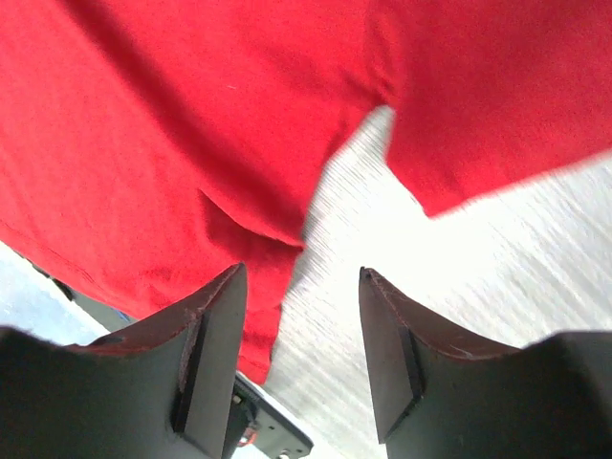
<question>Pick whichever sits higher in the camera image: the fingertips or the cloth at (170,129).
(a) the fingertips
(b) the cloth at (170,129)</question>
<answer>b</answer>
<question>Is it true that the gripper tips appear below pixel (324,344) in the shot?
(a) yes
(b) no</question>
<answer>b</answer>
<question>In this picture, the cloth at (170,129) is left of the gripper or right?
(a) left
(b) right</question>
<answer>a</answer>
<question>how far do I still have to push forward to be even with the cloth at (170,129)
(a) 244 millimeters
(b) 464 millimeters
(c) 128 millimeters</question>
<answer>c</answer>
